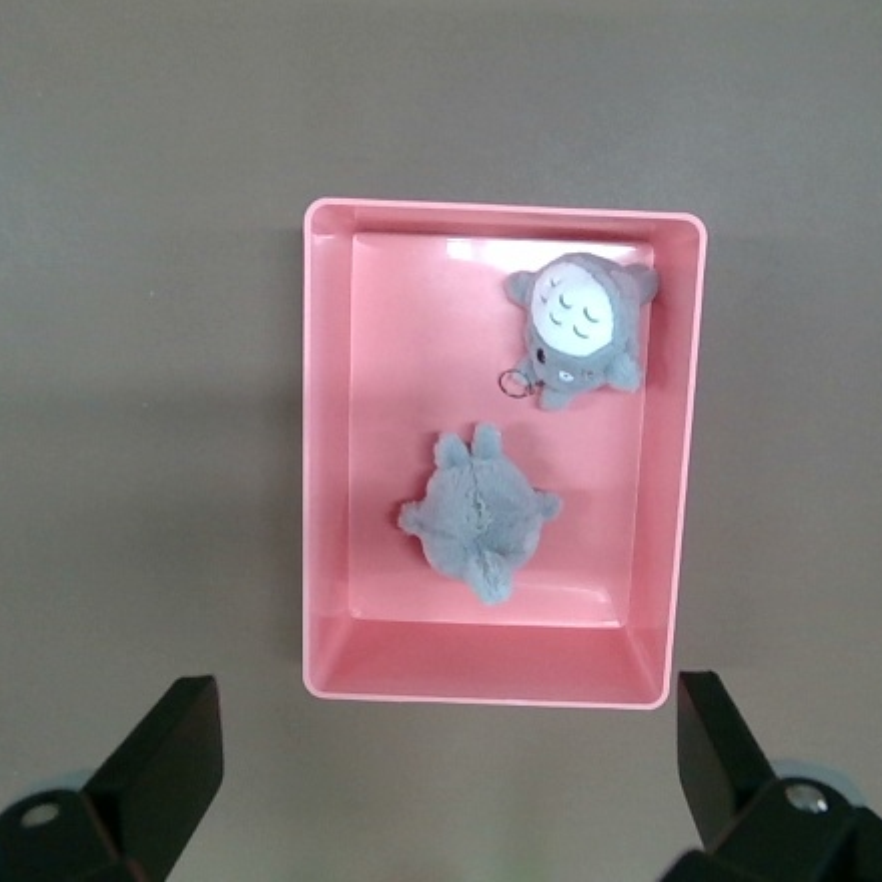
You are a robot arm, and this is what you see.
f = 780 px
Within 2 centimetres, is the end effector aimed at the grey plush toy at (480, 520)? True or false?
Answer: False
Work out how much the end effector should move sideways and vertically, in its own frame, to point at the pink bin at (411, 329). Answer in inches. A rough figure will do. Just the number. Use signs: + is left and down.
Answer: (2, -3)
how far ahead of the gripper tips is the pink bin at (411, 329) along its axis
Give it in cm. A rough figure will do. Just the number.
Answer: 42
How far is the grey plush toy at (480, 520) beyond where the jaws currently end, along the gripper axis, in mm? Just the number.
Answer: 353
